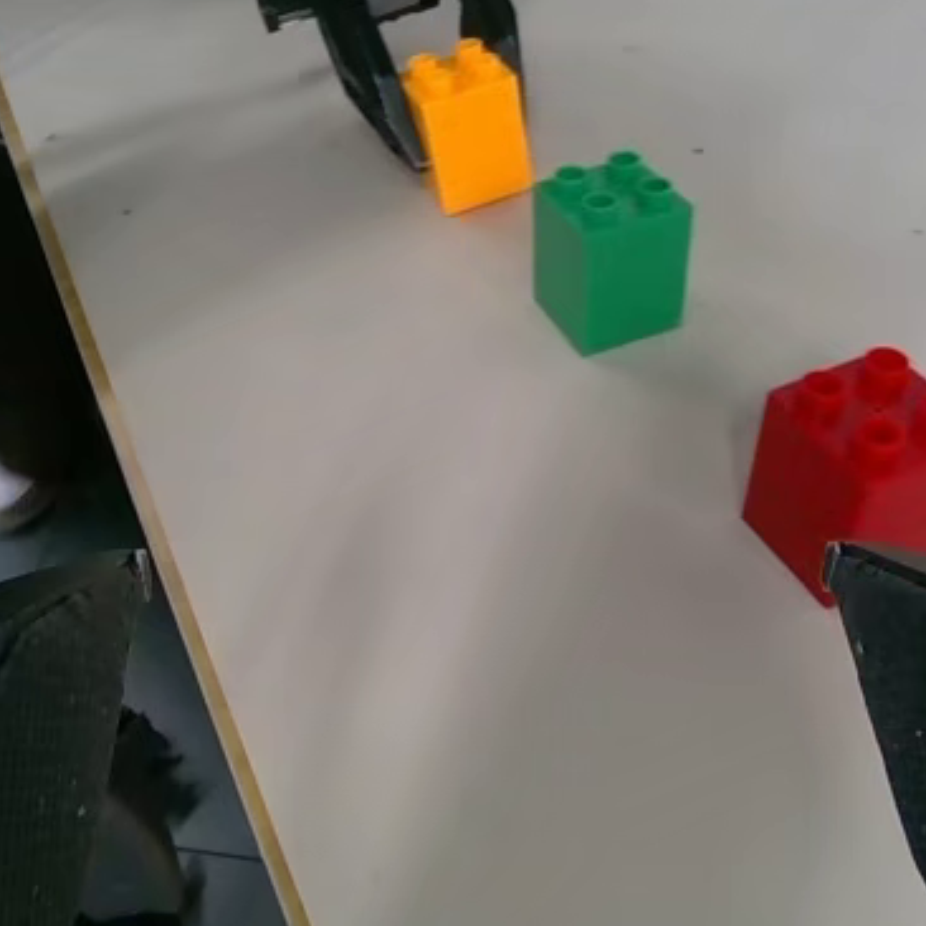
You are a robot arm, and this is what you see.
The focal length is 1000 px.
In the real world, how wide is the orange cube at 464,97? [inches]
1.3 inches
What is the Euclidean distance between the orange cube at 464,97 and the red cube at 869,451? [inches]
7.1 inches
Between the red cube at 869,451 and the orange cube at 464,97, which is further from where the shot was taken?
The orange cube
